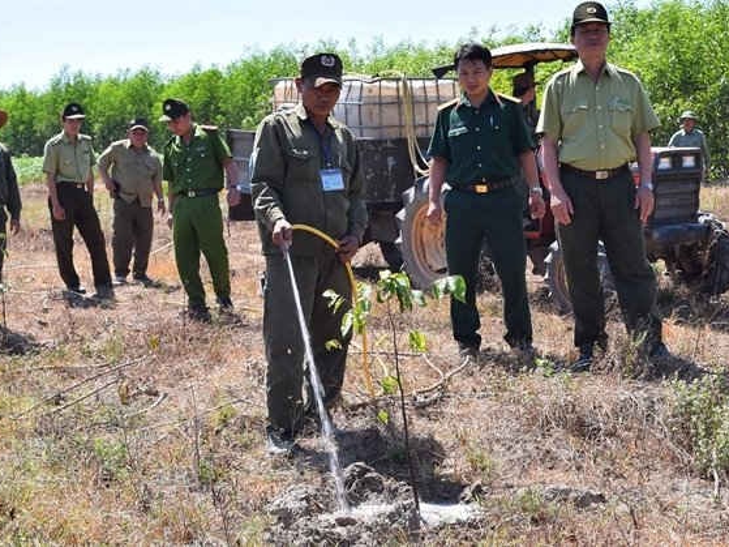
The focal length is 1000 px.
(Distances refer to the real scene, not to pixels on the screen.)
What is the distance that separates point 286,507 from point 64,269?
6.47 metres

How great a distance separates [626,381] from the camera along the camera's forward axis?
526 cm

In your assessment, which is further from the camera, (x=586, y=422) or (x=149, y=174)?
(x=149, y=174)

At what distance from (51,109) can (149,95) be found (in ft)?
26.9

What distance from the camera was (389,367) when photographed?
6253mm

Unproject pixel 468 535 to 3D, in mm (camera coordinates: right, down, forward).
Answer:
(390, 980, 3739)

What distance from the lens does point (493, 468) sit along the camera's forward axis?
4414 millimetres

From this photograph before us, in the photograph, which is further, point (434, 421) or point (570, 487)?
point (434, 421)

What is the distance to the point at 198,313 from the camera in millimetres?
7975

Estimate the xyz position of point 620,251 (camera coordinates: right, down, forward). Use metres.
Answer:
(1.45, -0.13, 5.68)

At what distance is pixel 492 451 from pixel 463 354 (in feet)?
5.06

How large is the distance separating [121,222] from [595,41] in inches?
254

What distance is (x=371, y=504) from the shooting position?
157 inches

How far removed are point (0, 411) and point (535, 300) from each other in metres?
4.35

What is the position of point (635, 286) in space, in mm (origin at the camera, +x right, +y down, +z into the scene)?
(1562, 75, 5754)

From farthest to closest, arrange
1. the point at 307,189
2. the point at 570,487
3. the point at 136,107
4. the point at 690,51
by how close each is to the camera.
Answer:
1. the point at 136,107
2. the point at 690,51
3. the point at 307,189
4. the point at 570,487

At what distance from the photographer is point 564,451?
454 centimetres

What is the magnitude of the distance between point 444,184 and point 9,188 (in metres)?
3.64

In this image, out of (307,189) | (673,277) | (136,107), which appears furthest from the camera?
(136,107)

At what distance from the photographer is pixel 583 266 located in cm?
579

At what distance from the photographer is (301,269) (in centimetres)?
476

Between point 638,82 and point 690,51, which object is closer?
point 638,82

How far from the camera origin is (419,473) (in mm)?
4471
